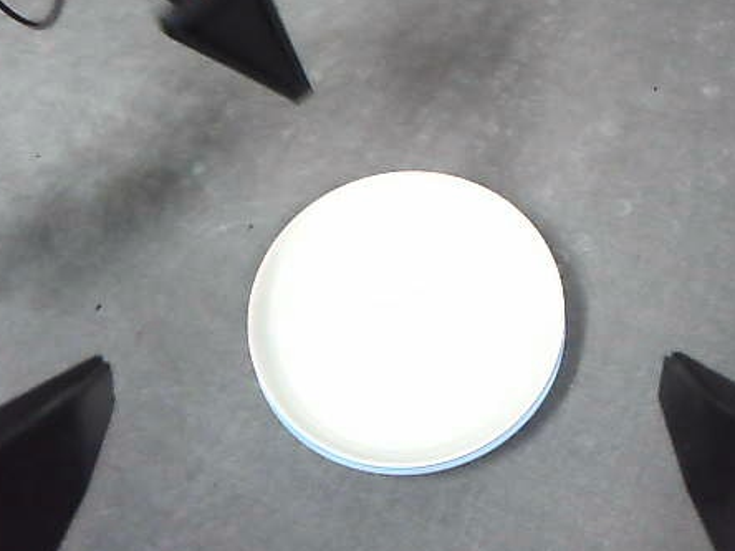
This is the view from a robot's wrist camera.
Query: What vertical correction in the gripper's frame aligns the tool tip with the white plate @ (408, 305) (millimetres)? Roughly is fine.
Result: Down 179 mm.
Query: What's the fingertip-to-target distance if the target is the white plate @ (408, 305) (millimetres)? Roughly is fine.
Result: 386 mm.
